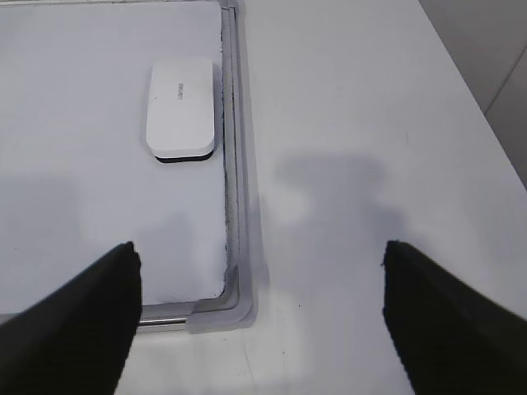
(1) Teleop here, how wide is the white rounded-rectangular eraser so I can set the jaws, in millimeters?
Solution: about 61 mm
(2) Find the depth of the white rounded-rectangular eraser. (Unit: millimeters)
Solution: about 375 mm
